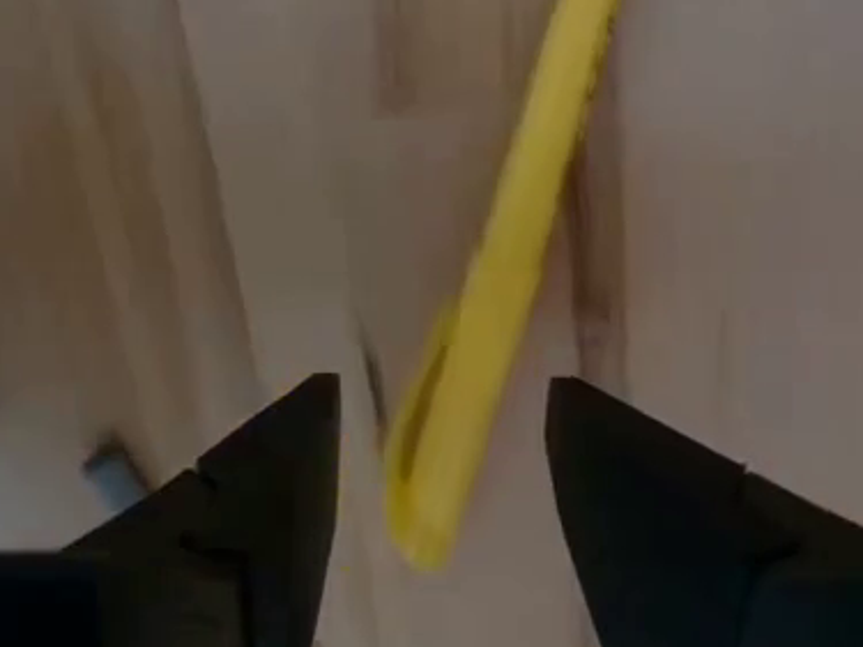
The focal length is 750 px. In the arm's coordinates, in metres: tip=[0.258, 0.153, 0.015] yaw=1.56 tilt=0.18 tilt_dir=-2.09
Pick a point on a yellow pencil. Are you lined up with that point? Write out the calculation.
Yellow pencil: pixel (514, 238)
Spot straight below the gripper: (465, 384)
Error right in the image: about 0.007 m
Error up in the image: about 0.023 m
Image right, in the arm's axes = (cos(yaw), sin(yaw)) = (cos(1.56), sin(1.56)) = (0.011, 1.000)
Image up, in the arm's axes = (-sin(yaw), cos(yaw)) = (-1.000, 0.011)
Move = error right * image right + error up * image up = 0.007 * (0.011, 1.000) + 0.023 * (-1.000, 0.011) = (-0.023, 0.007) m
New position = tip + move = (0.258, 0.153) + (-0.023, 0.007) = (0.235, 0.160) m
Distance to move = sqrt((-0.023)^2 + 0.007^2) = 0.024 m
Lined up (within 0.02 m)? 0.024 >= 0.02, so no
